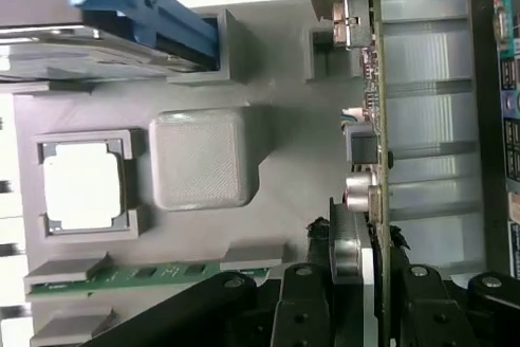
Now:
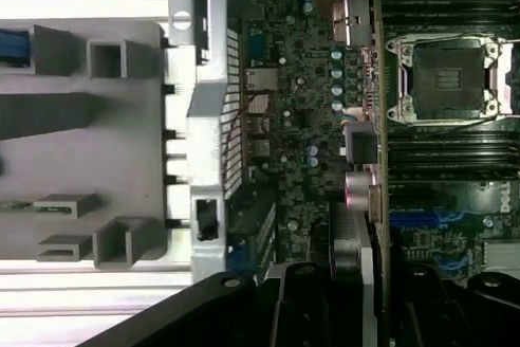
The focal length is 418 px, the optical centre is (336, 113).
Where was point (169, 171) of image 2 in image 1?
hidden
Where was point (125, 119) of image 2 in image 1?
[324, 136]
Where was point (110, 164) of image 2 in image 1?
[306, 200]
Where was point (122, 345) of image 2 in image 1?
on the gripper
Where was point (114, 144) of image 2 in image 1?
[311, 172]
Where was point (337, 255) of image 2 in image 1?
on the gripper
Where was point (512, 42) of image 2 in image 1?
out of view
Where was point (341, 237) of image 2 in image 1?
on the gripper
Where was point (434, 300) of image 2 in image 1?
on the gripper
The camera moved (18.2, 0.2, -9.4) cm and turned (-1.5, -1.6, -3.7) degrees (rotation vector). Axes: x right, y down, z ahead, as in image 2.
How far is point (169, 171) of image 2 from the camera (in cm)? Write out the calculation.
Match in image 1: hidden, so can't triangulate
Estimated depth: about 36.5 cm
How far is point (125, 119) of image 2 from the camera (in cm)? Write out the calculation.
Match in image 1: (324, 136)
Lens distortion: small
Without the rotation = (324, 136) rotated by (1.5, 1.6, 3.7) degrees = (335, 125)
Parallax in x = 335 - 125 = 210 px
Pixels from centre = 335 - 336 = -1 px
Depth = (focal length * move right - pixels from centre * move ahead) / parallax = (418 * 18.2 - (-1) * (-9.4)) / 210 = (7607.6 - 9.4) / 210 = 7598.2 / 210 = 36.2 cm
